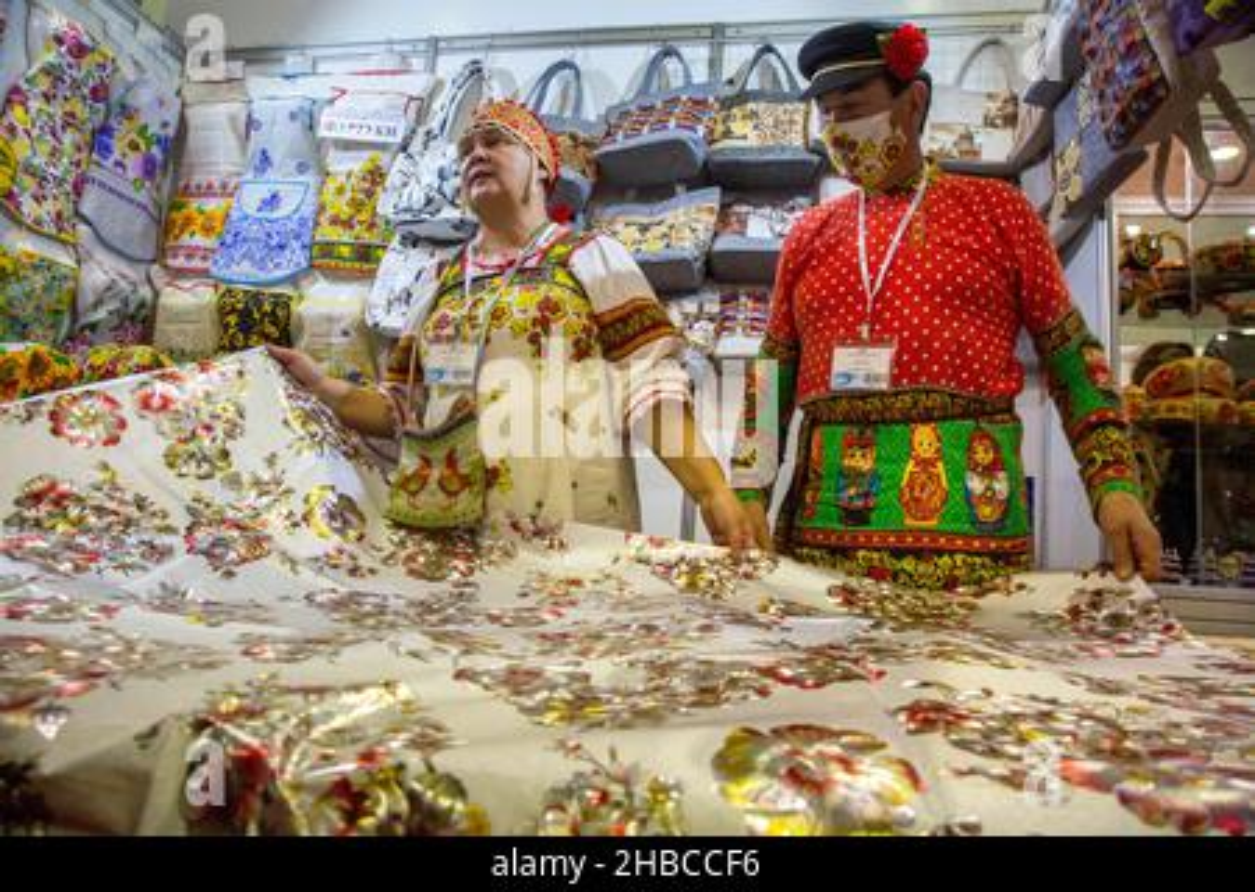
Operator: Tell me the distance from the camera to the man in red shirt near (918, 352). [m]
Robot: 1.69 metres
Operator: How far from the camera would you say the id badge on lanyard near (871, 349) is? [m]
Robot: 1.71 metres
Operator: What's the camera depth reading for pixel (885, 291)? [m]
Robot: 1.74 metres
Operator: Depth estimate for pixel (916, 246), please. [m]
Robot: 1.75 metres
